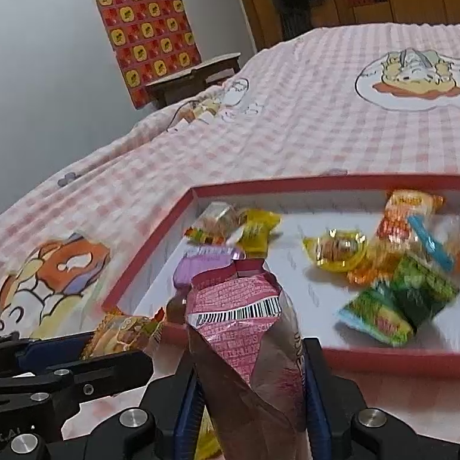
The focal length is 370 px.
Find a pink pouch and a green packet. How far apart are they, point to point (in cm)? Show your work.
Pink pouch: at (240, 315), depth ≈ 9.4 cm
Green packet: at (422, 291), depth ≈ 19.7 cm
Difference across the image ≈ 10.0 cm
Depth difference = 19.7 − 9.4 = 10.3 cm
Total distance = √(difference across the image² + depth difference²) = √(10.0² + 10.3²) = 14.4 cm
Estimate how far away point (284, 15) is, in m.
2.960
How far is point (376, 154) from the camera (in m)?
0.431
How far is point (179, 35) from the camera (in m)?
2.357
